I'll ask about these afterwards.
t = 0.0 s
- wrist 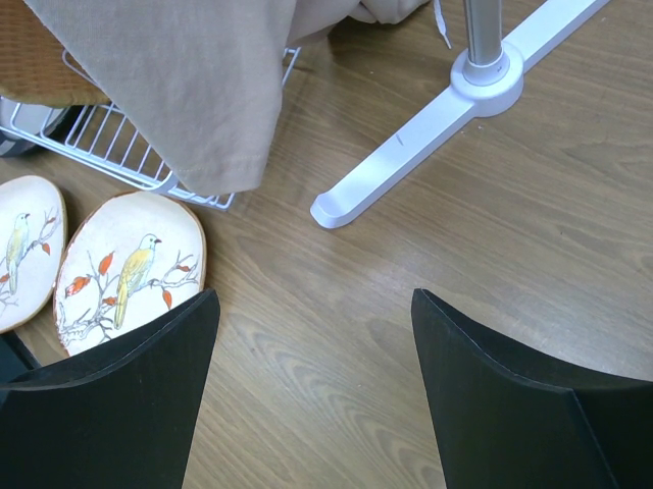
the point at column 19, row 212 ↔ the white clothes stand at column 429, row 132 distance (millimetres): 520
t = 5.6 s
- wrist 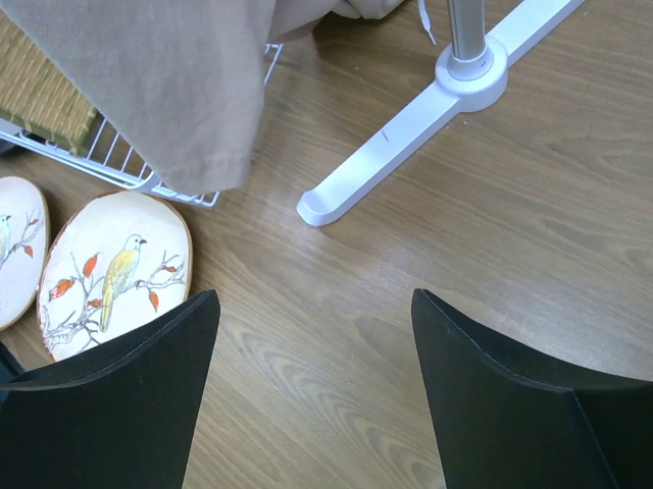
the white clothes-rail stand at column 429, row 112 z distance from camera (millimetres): 334
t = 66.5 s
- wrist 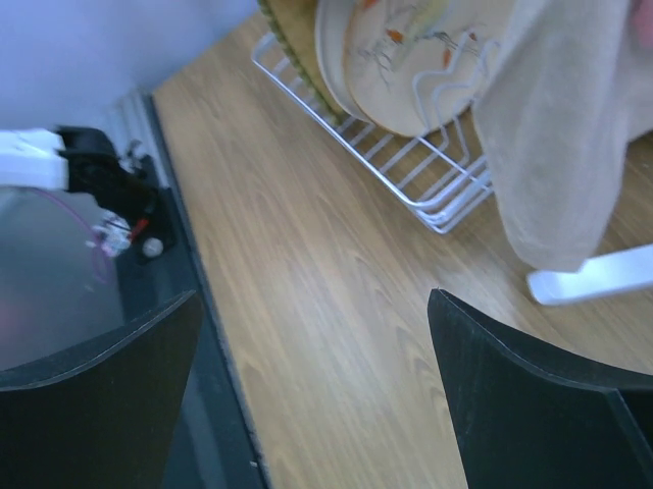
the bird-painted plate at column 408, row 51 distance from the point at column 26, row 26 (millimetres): 620
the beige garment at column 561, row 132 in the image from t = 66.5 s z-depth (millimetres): 165
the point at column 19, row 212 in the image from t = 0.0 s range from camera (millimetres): 514
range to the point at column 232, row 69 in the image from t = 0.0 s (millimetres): 227
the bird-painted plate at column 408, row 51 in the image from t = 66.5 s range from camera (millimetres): 386
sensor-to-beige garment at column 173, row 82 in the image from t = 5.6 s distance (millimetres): 207
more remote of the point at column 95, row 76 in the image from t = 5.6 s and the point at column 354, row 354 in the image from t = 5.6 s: point at column 354, row 354 in the image from t = 5.6 s
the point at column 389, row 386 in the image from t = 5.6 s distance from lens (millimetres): 316
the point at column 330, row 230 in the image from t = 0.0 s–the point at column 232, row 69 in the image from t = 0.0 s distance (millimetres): 175
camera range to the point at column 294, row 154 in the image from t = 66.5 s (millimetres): 540
